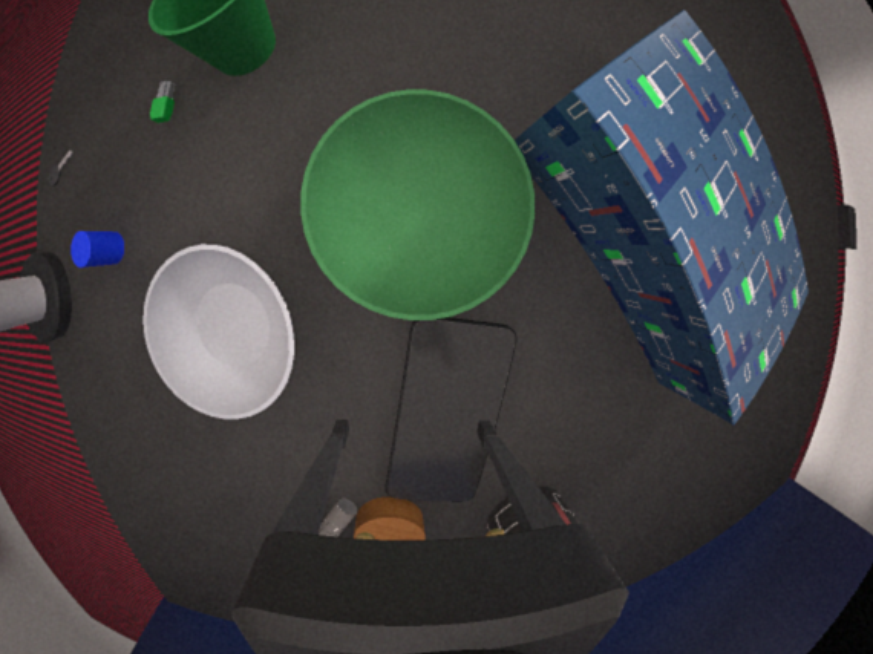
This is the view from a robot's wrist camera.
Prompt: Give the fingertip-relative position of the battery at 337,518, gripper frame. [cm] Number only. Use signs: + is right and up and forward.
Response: (-5.7, -11.5, 4.7)

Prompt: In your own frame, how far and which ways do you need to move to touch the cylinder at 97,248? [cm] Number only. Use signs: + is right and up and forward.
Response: (-23.2, 10.1, 2.4)

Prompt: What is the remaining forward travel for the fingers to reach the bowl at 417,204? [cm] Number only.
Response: 5.6

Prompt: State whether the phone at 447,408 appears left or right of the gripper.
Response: right

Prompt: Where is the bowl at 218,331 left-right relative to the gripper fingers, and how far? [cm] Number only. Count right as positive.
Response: -13.8

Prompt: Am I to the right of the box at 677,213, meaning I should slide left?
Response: No.

